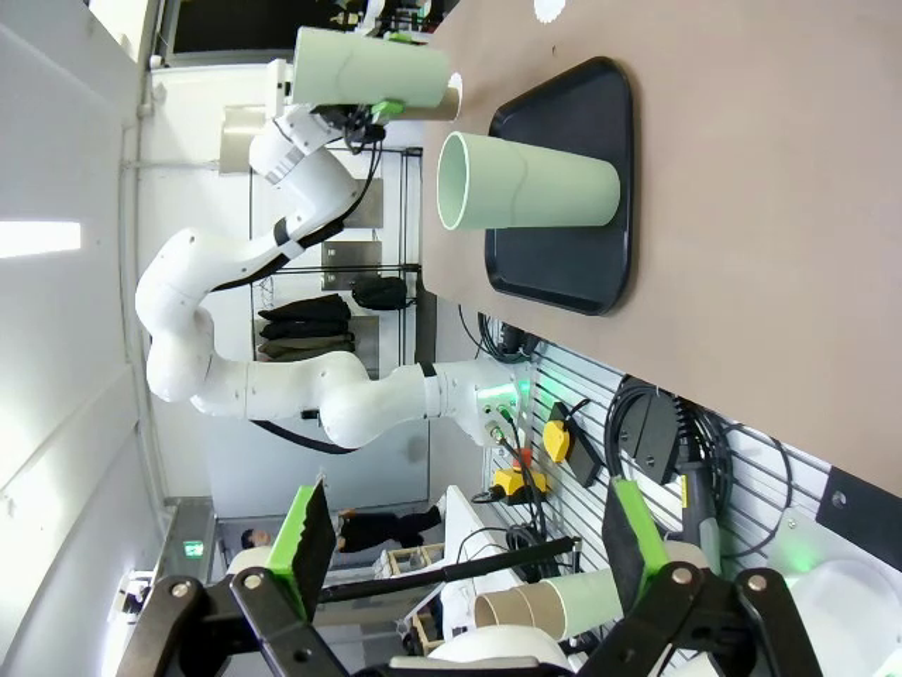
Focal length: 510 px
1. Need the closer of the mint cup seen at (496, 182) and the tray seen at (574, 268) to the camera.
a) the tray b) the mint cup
b
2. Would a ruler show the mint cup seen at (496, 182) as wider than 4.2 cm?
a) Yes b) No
a
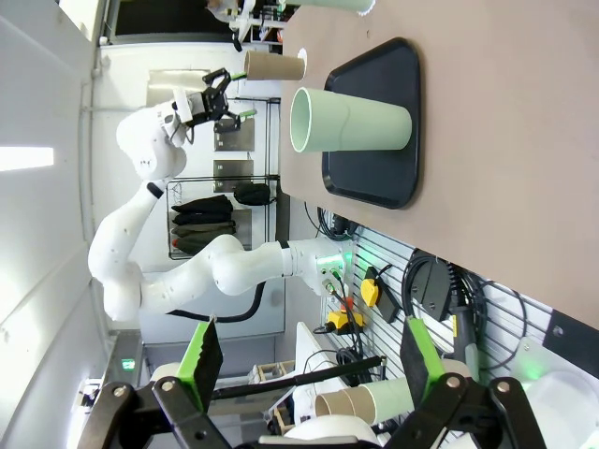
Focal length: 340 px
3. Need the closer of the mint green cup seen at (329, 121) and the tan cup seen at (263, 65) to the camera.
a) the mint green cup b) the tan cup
a
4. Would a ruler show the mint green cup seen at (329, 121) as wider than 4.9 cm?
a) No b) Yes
b
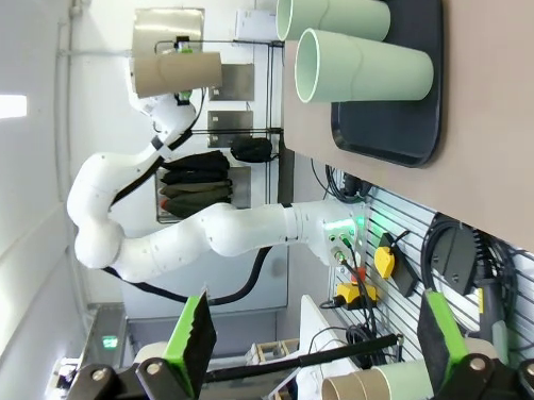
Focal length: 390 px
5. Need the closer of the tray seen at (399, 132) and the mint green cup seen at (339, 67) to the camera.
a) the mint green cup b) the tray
a
